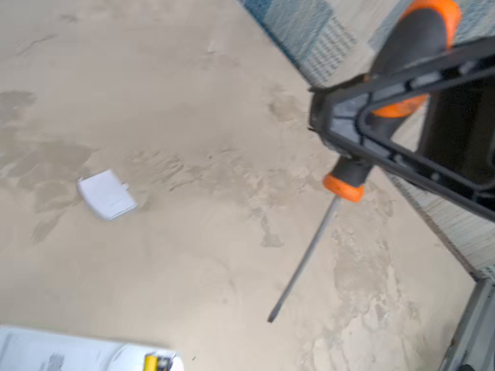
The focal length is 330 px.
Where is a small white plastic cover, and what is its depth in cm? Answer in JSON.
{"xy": [102, 190], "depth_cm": 33.5}
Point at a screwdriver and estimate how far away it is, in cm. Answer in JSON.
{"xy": [422, 34], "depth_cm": 12.2}
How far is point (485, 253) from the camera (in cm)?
56.1
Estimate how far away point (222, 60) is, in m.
0.544
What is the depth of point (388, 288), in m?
0.453
